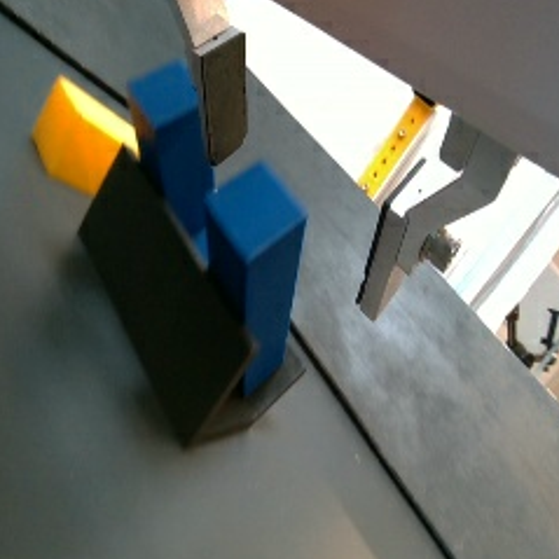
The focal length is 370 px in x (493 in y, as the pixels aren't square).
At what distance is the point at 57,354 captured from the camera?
142 millimetres

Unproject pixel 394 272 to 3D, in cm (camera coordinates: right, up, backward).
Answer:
(3.6, 0.2, -11.6)

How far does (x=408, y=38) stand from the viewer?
0.070 m

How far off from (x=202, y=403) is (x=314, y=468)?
113mm

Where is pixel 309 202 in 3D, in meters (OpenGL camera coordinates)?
(0.040, 0.076, -0.488)

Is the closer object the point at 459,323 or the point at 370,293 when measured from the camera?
the point at 370,293

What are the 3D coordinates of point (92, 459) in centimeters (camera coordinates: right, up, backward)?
(-6.5, -4.7, -12.5)

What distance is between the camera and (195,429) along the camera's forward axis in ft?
0.524

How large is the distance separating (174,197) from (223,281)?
0.184ft

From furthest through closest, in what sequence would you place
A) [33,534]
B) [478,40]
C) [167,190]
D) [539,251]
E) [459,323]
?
[539,251], [459,323], [167,190], [33,534], [478,40]

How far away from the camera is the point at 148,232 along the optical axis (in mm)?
184

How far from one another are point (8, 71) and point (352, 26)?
0.315 meters

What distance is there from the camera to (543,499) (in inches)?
13.67

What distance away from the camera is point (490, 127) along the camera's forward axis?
0.220 feet

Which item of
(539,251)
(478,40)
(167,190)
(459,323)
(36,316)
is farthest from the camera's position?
(539,251)

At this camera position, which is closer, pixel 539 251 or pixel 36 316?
pixel 36 316

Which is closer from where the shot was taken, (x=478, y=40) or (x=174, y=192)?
(x=478, y=40)

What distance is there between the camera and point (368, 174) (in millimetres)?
567

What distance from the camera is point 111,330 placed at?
0.577 feet

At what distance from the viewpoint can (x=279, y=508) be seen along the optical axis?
0.612ft

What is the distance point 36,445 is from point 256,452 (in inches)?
4.57

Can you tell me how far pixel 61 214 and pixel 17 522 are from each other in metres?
0.148

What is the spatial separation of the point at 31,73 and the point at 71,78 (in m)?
0.081
